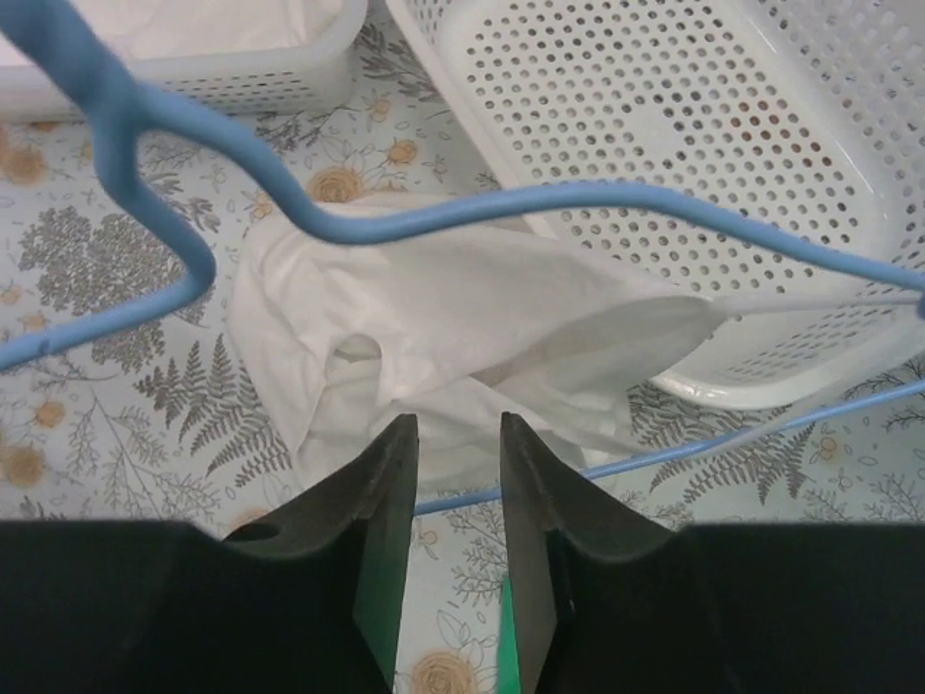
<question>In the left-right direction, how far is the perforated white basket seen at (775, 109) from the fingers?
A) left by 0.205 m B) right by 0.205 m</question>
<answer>B</answer>
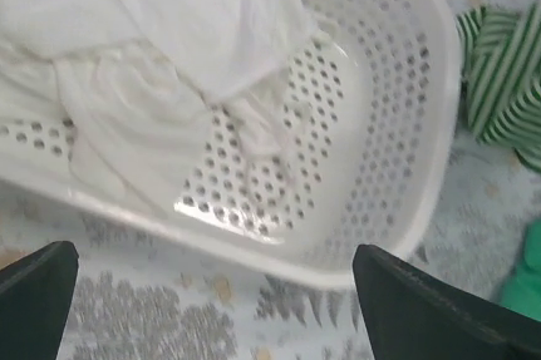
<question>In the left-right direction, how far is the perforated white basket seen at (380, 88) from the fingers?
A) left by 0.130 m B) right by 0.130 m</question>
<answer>B</answer>
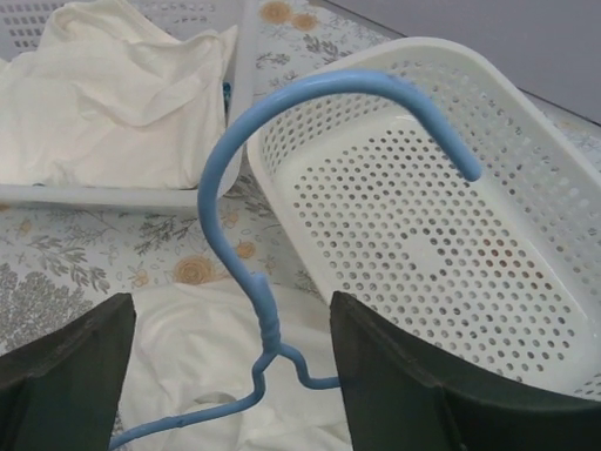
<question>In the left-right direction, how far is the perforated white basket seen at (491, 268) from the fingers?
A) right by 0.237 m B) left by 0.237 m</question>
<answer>A</answer>
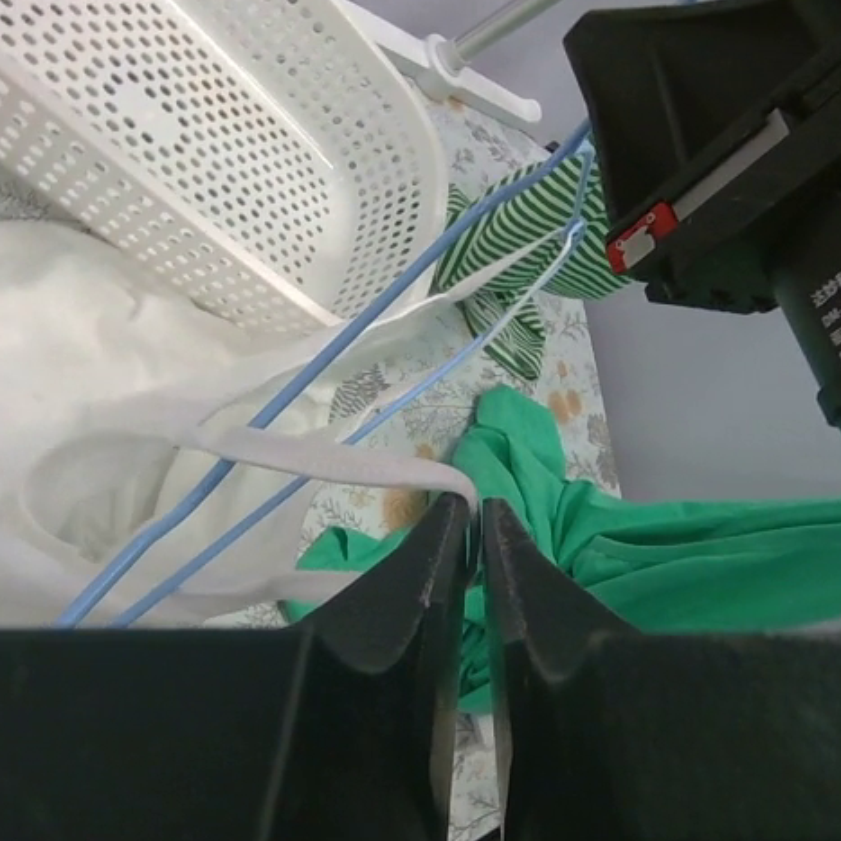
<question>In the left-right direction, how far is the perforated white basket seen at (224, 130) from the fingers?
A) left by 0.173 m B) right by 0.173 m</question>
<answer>A</answer>
